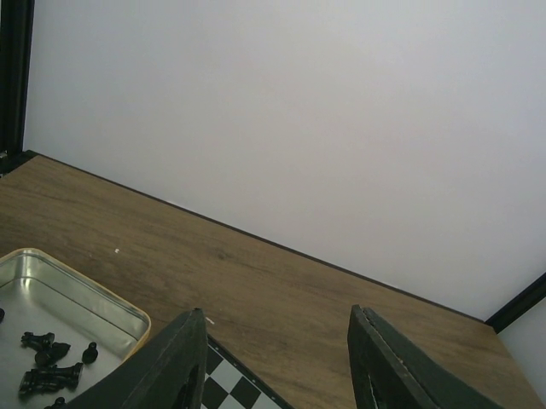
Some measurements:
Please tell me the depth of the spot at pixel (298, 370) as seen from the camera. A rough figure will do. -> Depth: 0.49 metres.
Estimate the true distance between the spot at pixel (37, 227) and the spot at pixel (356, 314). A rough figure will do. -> ~0.55 metres
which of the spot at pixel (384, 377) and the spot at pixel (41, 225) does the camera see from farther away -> The spot at pixel (41, 225) is the farther one.
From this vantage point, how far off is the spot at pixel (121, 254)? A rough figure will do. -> 0.52 metres, roughly.
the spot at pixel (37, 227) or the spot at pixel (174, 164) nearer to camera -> The spot at pixel (37, 227) is closest.
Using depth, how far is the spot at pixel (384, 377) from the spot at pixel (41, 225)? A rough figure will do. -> Estimated: 0.56 metres.
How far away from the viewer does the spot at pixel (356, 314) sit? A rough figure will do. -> It's about 0.09 metres away.
